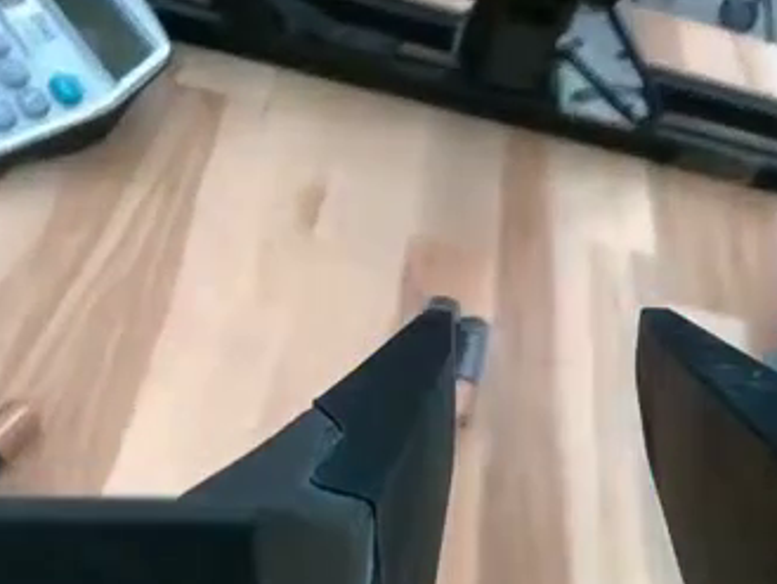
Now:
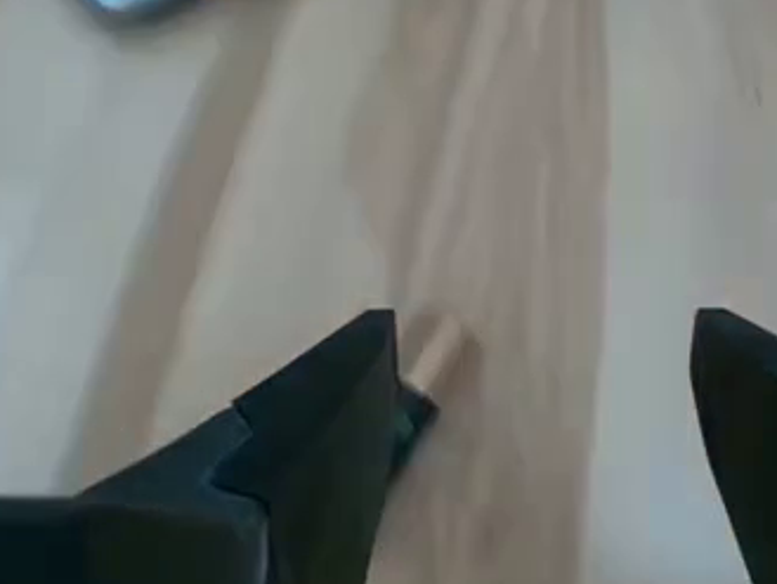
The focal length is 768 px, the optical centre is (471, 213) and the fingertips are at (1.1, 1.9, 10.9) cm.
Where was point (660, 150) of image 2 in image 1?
[198, 323]
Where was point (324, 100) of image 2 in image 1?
out of view
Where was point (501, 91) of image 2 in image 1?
[104, 282]
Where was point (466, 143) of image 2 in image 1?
[71, 310]
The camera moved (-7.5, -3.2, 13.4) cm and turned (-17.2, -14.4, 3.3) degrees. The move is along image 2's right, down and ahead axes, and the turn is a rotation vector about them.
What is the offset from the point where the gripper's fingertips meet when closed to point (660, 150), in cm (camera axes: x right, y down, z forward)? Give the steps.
In image 1: (198, 323)
Lens distortion: small
With the camera's turn undone = (198, 323) rotated by (17.2, 14.4, -3.3) degrees = (402, 99)
Shift in x = 402 - 660 = -258 px
Pixels from centre = 402 - 471 = -69 px
Depth = (focal length * move right - pixels from centre * move ahead) / shift = (768 * (-7.5) - (-69) * 13.4) / (-258) = (-5760 - (-924.6)) / (-258) = -4835.4 / (-258) = 18.7 cm
Right of the camera = (x - centre x) * depth / focal length = (660 - 471) * 18.7 / 768 = 4.6 cm
Down from the camera = (y - centre y) * depth / focal length = (150 - 213) * 18.7 / 768 = -1.5 cm
Offset = (right, down, depth) - fingertips = (4.6, -1.5, 18.7) - (1.1, 1.9, 10.9) = (3.5, -3.4, 7.8) cm
Between the fingers? no
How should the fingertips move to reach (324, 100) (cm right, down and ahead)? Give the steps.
In image 1: out of view, so can't triangulate
Depth: about 19.1 cm
Right of the camera = (x - centre x) * depth / focal length = (324 - 471) * 19.1 / 768 = -3.7 cm
Down from the camera = (y - centre y) * depth / focal length = (100 - 213) * 19.1 / 768 = -2.8 cm
Offset = (right, down, depth) - fingertips = (-3.7, -2.8, 19.1) - (1.1, 1.9, 10.9) = (-4.8, -4.7, 8.2) cm
Between the fingers? no
